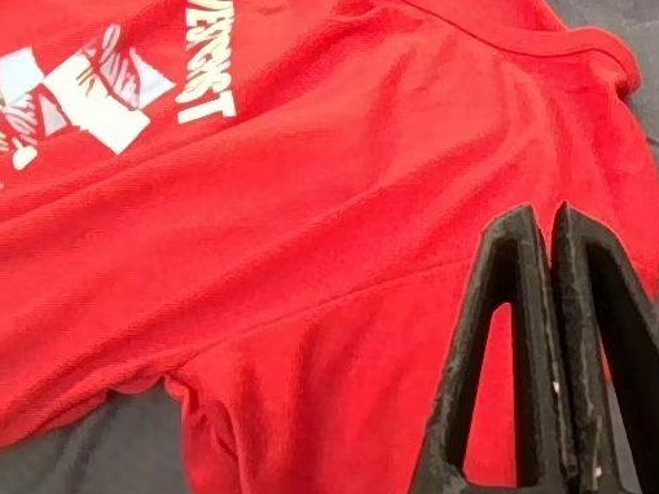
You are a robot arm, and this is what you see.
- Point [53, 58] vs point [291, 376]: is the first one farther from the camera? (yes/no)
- Yes.
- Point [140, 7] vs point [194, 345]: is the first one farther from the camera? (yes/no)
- Yes.
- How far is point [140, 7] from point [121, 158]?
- Roughly 9.7 centimeters in a straight line.
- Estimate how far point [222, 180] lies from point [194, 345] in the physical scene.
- approx 6.7 centimeters
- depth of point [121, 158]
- The camera is 33.4 centimeters from point [121, 158].
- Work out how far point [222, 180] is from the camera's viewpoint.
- 30.0 centimeters from the camera.
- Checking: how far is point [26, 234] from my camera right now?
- I'd estimate 31.7 centimeters.
